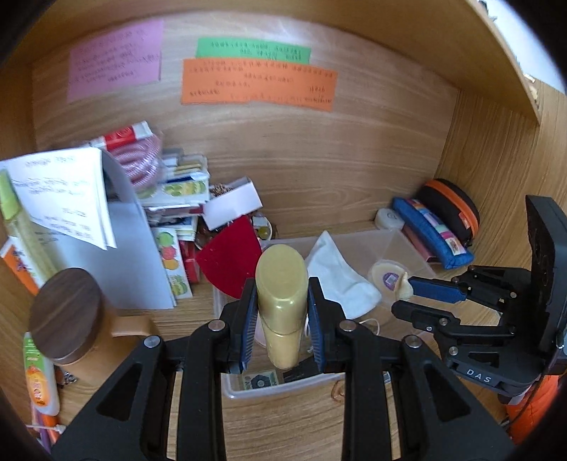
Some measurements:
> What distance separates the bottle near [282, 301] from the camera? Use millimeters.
About 92 mm from the camera.
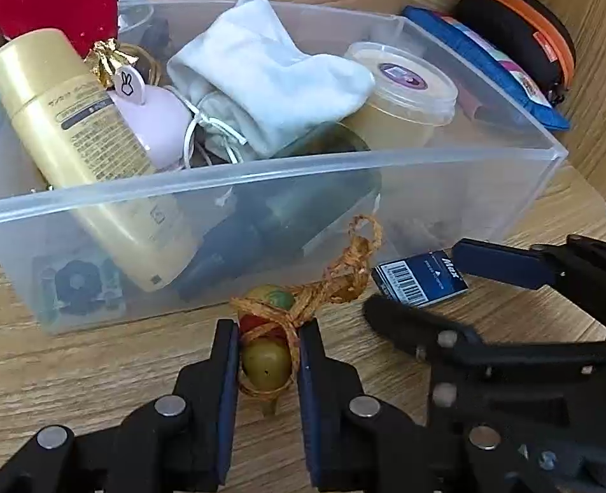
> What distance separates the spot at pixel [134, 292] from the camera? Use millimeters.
About 124 mm from the camera.
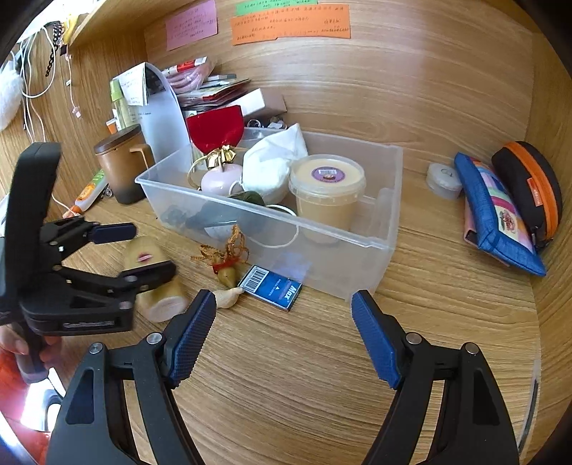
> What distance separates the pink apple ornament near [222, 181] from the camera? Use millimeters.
About 242 mm from the camera.
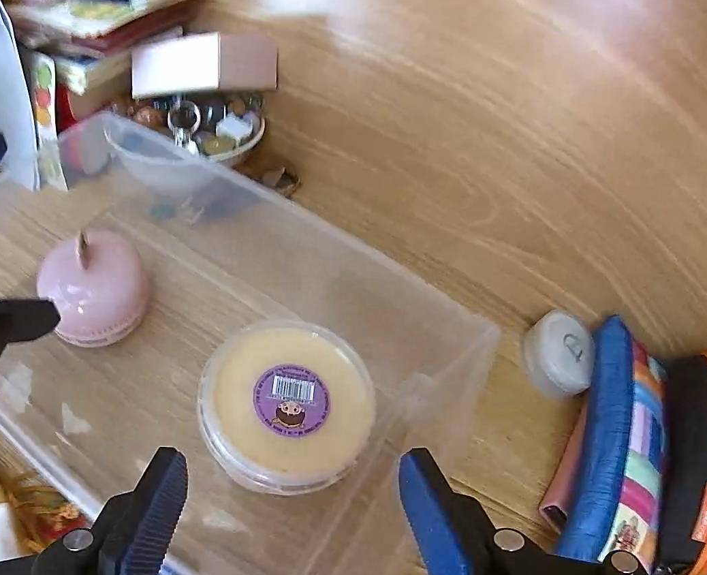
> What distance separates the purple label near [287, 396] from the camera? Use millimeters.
About 158 mm from the camera.
